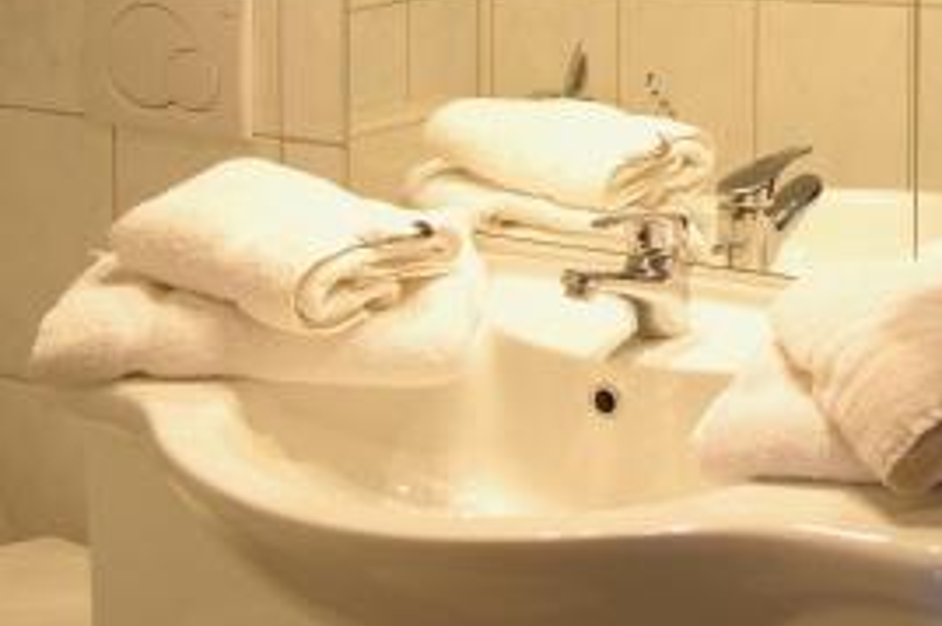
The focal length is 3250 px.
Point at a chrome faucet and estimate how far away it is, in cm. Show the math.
Position in the image: (646, 274)
Endpoints: (621, 215), (670, 337)
Size in pixels = √((670 - 621)² + (337 - 215)²) = 131 px
True size ≈ 9.6 cm
Distance = focal length · true size / size in pixels = 3250 · 9.6 / 131 = 238.2 cm
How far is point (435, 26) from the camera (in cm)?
258.3
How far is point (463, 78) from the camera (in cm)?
255.7
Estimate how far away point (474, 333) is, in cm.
238.7
